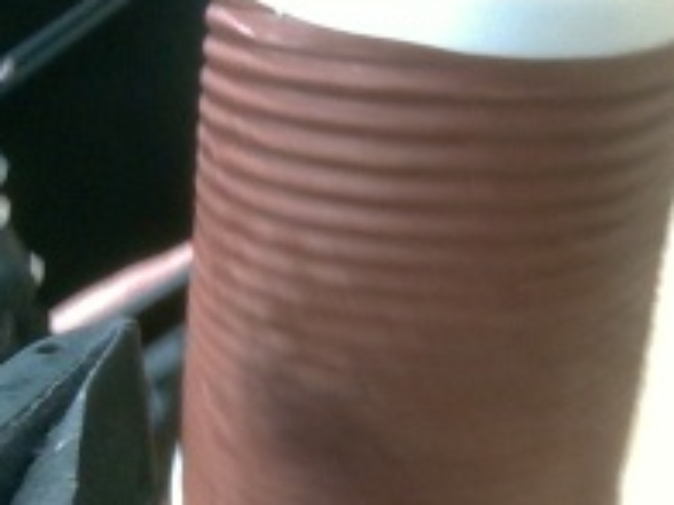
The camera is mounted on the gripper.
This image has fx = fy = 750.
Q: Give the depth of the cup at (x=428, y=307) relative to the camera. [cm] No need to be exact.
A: 9 cm
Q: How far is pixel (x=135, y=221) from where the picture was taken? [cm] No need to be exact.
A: 130 cm
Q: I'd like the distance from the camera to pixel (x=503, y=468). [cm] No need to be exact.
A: 10 cm
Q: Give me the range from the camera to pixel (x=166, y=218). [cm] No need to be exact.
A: 132 cm
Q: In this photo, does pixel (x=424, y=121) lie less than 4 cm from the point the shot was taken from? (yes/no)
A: no
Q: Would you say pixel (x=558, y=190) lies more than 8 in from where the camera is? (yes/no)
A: no
